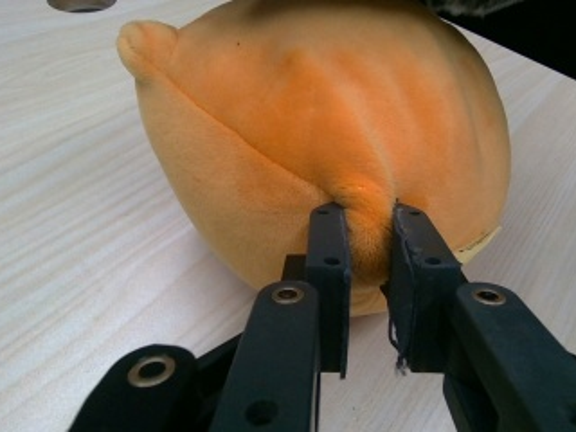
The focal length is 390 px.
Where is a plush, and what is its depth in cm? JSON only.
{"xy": [319, 101], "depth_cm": 9.0}
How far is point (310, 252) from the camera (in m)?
0.08
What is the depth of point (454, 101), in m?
0.10
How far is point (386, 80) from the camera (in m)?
0.10
